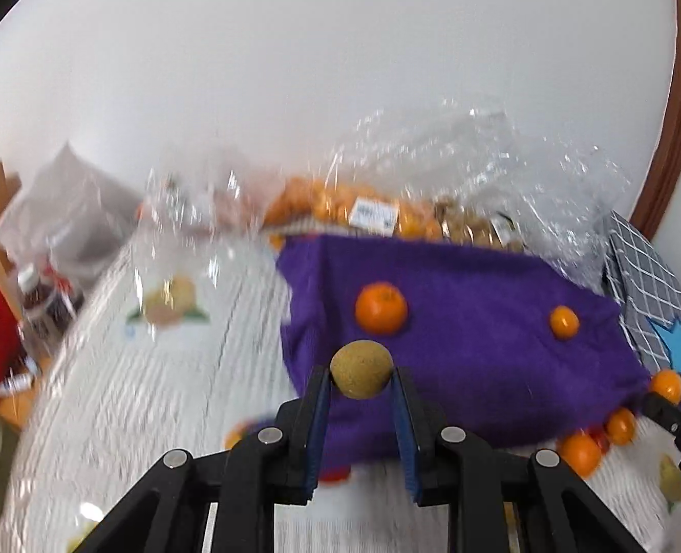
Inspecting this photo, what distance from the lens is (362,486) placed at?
0.16 meters

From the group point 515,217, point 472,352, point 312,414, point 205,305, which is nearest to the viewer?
point 312,414

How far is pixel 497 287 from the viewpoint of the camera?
1.078 ft

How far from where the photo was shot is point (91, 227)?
0.37 meters

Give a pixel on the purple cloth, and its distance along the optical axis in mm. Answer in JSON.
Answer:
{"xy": [457, 345], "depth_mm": 259}

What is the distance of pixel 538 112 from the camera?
1.299ft

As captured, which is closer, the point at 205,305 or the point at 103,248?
the point at 205,305

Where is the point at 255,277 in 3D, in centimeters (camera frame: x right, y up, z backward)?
(-8.7, -0.1, -31.3)

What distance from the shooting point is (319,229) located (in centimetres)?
40.0

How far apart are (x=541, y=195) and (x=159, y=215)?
458 mm

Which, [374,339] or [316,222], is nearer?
[374,339]

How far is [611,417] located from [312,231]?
0.39 m

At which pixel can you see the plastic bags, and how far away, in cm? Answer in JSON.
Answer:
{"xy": [493, 171], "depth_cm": 37.2}

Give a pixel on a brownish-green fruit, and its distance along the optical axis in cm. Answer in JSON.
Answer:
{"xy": [362, 368], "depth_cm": 11.2}

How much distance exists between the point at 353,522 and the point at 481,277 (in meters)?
0.29

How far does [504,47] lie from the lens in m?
0.34

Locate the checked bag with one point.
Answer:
(646, 279)

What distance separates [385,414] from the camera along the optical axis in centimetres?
18.6

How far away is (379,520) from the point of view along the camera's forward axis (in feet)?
0.48

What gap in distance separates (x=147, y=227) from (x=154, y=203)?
0.127 ft

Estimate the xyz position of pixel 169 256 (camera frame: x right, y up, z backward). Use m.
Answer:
(-0.169, 0.022, -0.279)
